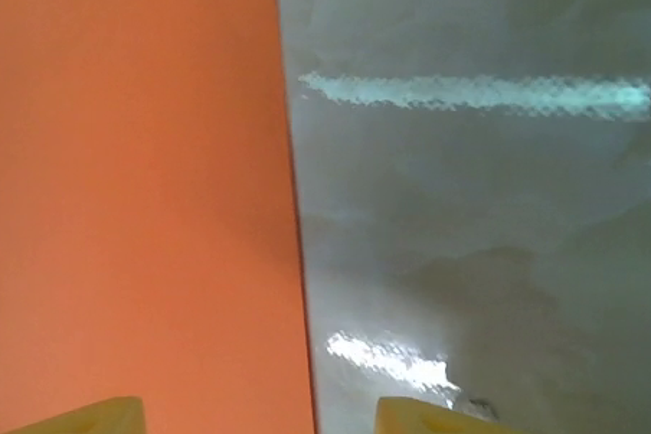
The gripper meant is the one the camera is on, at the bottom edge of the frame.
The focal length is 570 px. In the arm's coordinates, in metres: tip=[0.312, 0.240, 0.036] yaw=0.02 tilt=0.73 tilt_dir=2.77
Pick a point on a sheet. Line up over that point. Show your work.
Sheet: pixel (42, 146)
Spot straight below the gripper: (348, 364)
Error right in the picture ≈ -0.085 m
Error up in the picture ≈ 0.041 m
Picture right, in the arm's axes = (cos(yaw), sin(yaw)) = (cos(0.02), sin(0.02)) = (1.000, 0.020)
Picture up, in the arm's axes = (-sin(yaw), cos(yaw)) = (-0.020, 1.000)
Move = error right × picture right + error up × picture up = -0.085 × (1.000, 0.020) + 0.041 × (-0.020, 1.000) = (-0.086, 0.039) m
Target = tip + move = (0.312, 0.240) + (-0.086, 0.039) = (0.226, 0.279) m
Length of the move = √((-0.086)² + 0.039²) = 0.094 m
Already lined up (within 0.02 m)? 0.094 ≥ 0.02, so no
